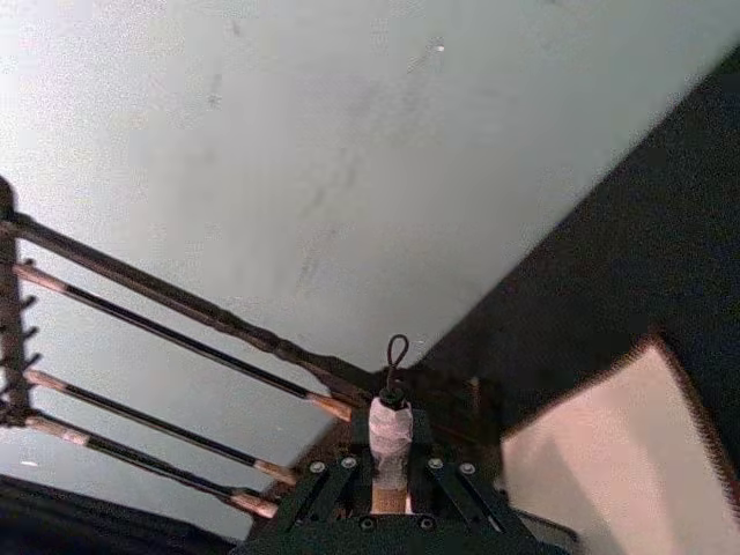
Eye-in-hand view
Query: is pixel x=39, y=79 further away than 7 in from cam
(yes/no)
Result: yes
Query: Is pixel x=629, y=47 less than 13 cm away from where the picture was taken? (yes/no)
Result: no
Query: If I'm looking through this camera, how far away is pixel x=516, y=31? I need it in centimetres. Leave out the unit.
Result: 29.1
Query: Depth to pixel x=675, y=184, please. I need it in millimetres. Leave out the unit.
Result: 267
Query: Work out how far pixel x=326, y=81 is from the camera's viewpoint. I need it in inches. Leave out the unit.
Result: 12.9
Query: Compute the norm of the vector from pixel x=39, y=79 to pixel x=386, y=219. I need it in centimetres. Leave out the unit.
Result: 30.0
